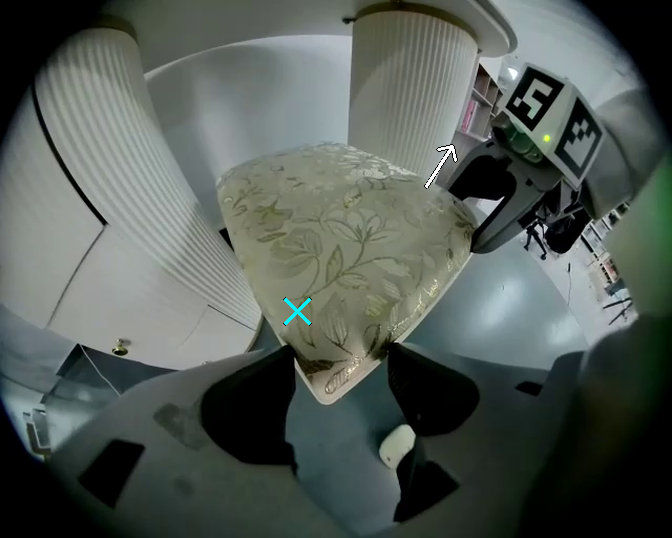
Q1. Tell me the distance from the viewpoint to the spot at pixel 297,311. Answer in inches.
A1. 3.2 inches

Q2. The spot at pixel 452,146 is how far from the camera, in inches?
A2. 35.3 inches

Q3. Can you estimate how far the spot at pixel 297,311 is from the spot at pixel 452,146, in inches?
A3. 61.0 inches

